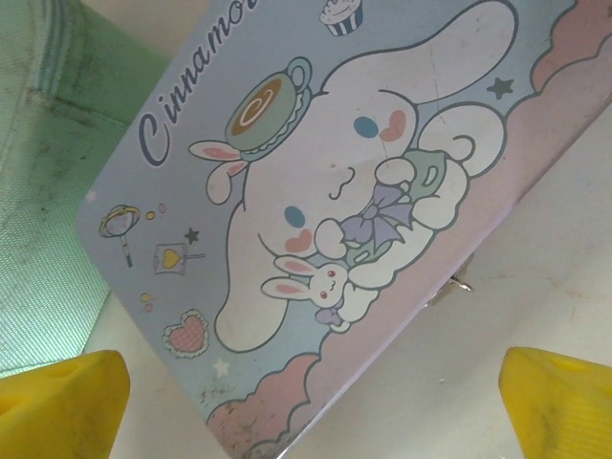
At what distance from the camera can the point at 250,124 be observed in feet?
0.425

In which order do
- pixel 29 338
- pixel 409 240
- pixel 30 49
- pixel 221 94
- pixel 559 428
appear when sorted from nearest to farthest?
pixel 559 428 < pixel 409 240 < pixel 221 94 < pixel 30 49 < pixel 29 338

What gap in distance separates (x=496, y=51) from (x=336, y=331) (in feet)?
0.295

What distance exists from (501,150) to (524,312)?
3.52 inches

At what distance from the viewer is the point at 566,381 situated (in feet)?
0.235

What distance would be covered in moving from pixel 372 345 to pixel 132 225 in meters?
0.101

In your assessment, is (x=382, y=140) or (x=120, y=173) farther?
(x=120, y=173)

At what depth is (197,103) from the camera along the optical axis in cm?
13.8

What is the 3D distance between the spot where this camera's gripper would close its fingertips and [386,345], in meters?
0.025

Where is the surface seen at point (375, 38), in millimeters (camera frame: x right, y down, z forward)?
(21, -58, 114)

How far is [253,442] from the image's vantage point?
0.119 meters

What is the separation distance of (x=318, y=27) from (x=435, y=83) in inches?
1.71

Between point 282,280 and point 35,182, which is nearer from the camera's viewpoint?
point 282,280

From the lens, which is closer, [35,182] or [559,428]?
[559,428]

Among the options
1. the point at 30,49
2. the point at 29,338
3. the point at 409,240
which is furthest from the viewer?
the point at 29,338

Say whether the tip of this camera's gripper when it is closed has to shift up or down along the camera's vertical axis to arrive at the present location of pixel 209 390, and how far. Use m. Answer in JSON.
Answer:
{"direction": "down", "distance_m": 0.020}

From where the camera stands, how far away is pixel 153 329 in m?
0.139

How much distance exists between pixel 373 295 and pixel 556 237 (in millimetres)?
97

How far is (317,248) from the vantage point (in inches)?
4.59

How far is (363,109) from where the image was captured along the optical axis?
4.49 inches

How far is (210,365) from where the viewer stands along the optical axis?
12.8 cm

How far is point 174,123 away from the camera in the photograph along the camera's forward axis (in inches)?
5.57

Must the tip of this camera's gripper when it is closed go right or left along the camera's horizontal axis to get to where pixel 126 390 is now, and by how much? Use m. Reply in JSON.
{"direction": "left", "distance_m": 0.046}

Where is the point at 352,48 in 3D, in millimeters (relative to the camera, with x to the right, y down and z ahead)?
(14, -56, 117)

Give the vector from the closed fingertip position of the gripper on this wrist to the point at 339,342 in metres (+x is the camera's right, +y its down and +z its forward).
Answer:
(0.008, -0.001, 0.018)

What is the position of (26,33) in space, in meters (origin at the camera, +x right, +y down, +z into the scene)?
(-0.125, -0.087, 0.166)
